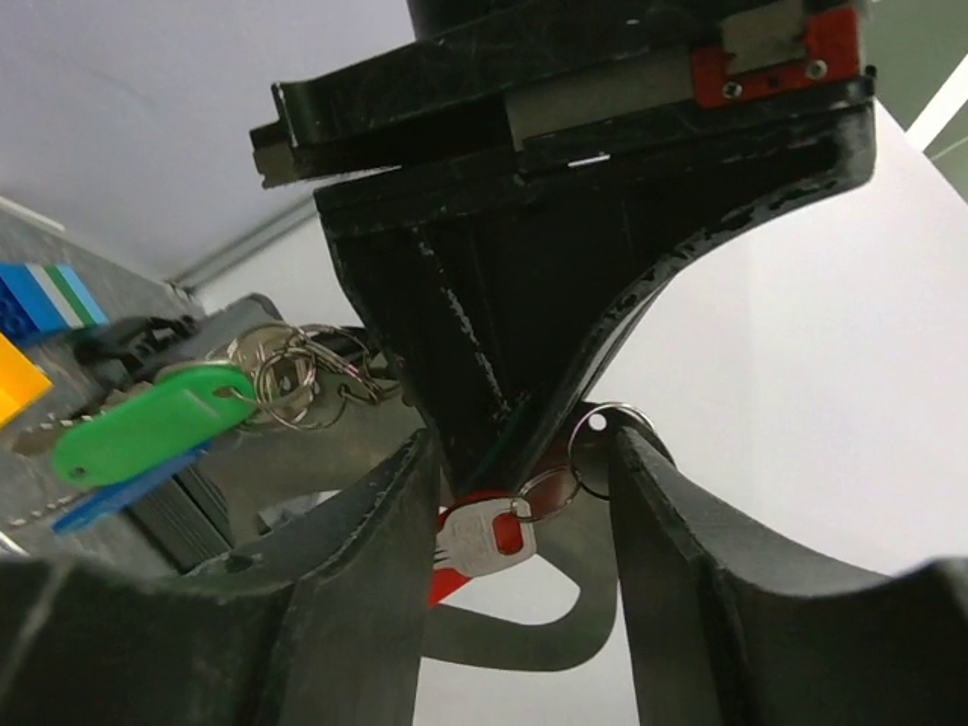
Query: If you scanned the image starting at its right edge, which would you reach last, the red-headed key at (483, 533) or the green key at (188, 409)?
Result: The green key.
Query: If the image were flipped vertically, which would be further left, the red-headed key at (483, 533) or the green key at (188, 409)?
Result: The green key.
